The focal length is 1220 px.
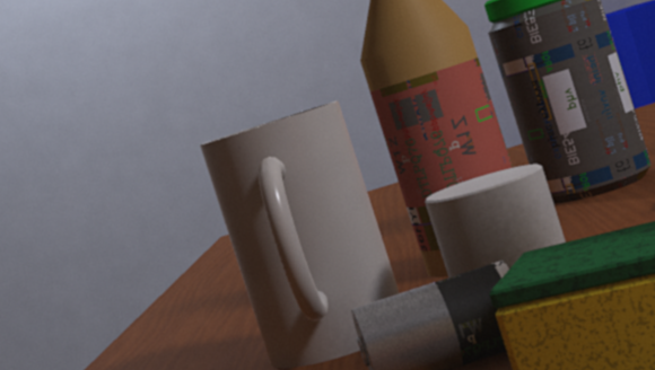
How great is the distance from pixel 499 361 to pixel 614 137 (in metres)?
0.348

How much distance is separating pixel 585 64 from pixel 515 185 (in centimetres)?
28.1

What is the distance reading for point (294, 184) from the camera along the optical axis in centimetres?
54.0

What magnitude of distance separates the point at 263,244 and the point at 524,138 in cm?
30.0

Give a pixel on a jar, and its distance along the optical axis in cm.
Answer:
(567, 87), 76.5 cm

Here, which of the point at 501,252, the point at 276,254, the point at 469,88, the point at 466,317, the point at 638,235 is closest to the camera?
the point at 638,235

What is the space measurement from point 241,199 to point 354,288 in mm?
65

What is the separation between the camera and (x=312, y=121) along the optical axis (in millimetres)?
544

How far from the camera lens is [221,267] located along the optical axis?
1.022m

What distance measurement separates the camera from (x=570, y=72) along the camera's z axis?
76.4 cm

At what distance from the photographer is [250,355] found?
24.10 inches

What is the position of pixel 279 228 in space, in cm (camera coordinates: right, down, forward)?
(-2.0, 1.8, 50.6)

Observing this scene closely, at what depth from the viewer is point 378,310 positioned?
457 millimetres

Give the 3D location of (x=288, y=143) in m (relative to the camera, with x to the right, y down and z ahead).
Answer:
(-0.017, -0.018, 0.539)

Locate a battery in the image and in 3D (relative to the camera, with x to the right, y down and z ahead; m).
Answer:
(430, 327), at (0.038, 0.052, 0.451)

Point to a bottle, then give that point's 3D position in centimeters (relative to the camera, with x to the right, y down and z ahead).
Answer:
(426, 90), at (5.2, -5.0, 64.4)

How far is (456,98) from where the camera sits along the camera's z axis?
25.42 inches

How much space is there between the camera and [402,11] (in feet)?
2.131

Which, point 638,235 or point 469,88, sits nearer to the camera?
point 638,235
